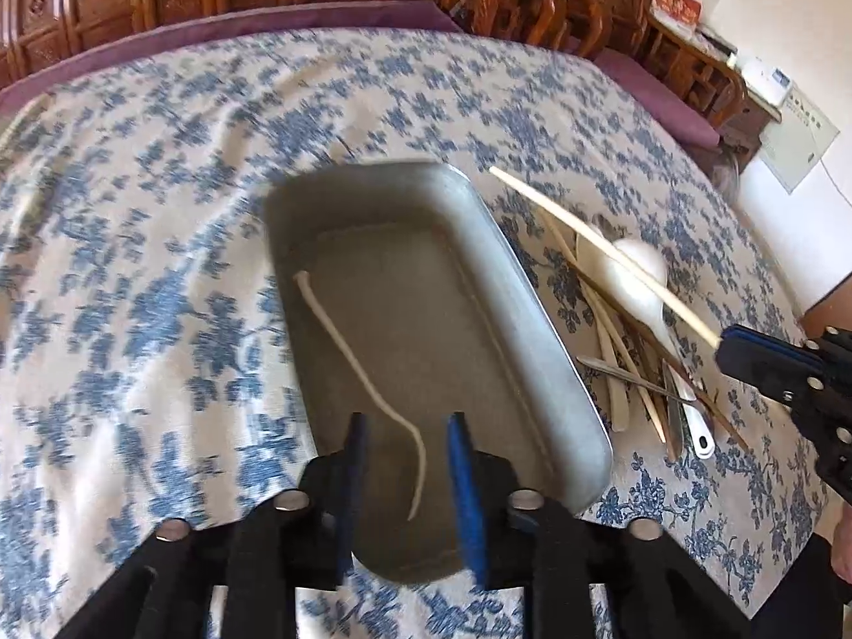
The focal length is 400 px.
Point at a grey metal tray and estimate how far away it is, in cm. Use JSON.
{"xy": [408, 261], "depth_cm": 25.5}
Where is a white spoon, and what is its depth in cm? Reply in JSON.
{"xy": [623, 287], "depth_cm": 24.7}
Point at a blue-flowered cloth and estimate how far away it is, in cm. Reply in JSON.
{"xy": [103, 378], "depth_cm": 18.3}
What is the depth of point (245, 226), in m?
0.244
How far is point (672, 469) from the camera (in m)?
0.213
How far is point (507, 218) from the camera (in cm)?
29.6
